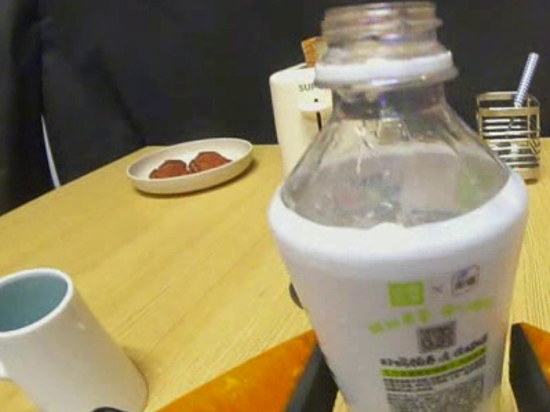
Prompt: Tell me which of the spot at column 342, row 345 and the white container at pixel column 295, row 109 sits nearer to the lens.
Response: spot at column 342, row 345

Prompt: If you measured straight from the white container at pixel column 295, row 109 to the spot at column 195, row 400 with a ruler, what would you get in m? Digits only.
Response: 0.359

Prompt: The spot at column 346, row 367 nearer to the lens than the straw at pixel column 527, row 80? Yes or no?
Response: Yes

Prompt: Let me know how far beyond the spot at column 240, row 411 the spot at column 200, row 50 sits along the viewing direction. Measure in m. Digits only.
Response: 0.689

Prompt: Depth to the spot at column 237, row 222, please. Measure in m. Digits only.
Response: 0.437

